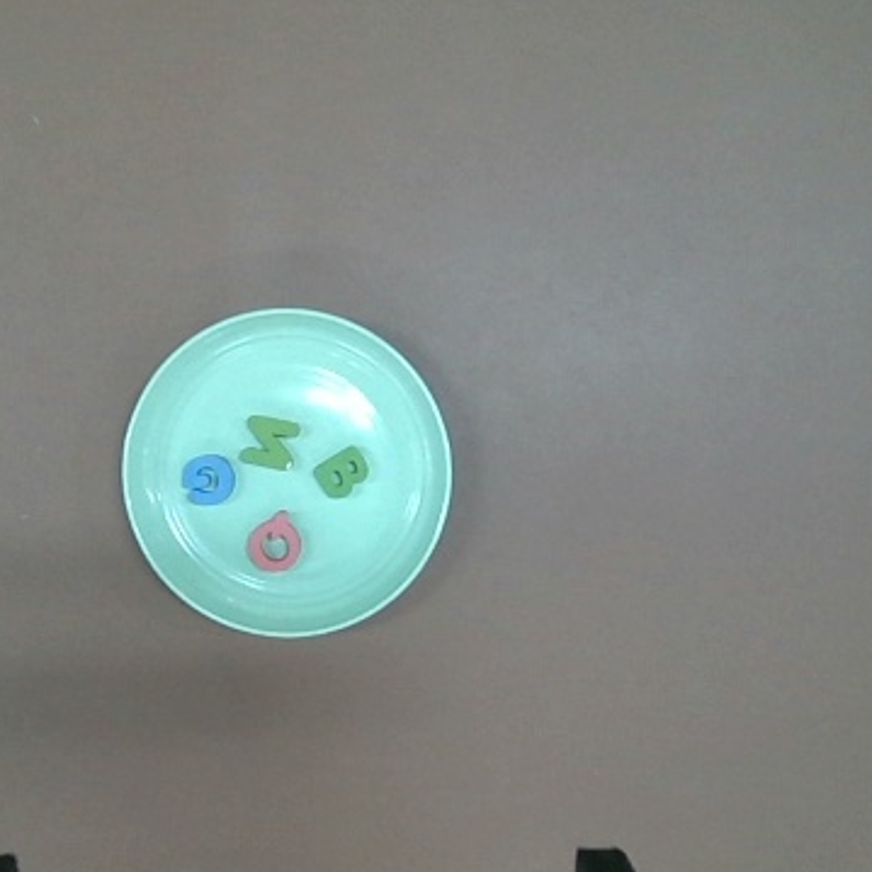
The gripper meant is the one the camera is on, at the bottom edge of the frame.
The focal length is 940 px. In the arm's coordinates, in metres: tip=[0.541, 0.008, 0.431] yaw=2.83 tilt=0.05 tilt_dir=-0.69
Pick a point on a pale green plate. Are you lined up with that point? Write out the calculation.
Pale green plate: at (380, 559)
Spot straight below the gripper: (365, 553)
Error right in the image ≈ 0.009 m
Error up in the image ≈ -0.003 m
Image right, in the arm's axes = (cos(yaw), sin(yaw)) = (cos(2.83), sin(2.83)) = (-0.952, 0.307)
Image up, in the arm's axes = (-sin(yaw), cos(yaw)) = (-0.307, -0.952)
Move = error right × image right + error up × image up = 0.009 × (-0.952, 0.307) + (-0.003) × (-0.307, -0.952) = (-0.008, 0.006) m
Target = tip + move = (0.541, 0.008) + (-0.008, 0.006) = (0.533, 0.014) m
Distance to move = √((-0.008)² + 0.006²) = 0.010 m
Lined up (within 0.02 m)? 0.010 < 0.02, so yes
